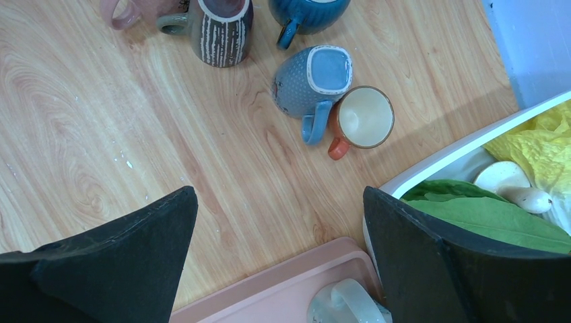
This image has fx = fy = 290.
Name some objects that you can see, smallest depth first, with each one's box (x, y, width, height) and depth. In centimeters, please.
black striped mug: [156, 0, 98, 67]; 23.7 cm
blue mug: [271, 45, 82, 100]; 25.4 cm
orange white mug: [328, 85, 67, 75]; 29.8 cm
green leafy vegetable: [407, 197, 164, 57]; 30.5 cm
yellow napa cabbage: [484, 100, 87, 134]; 30.7 cm
green leafy vegetable: [401, 180, 108, 23]; 32.1 cm
pink tray: [170, 238, 214, 85]; 32.4 cm
white mushroom: [473, 161, 79, 53]; 35.6 cm
white bin: [363, 91, 208, 177]; 38.8 cm

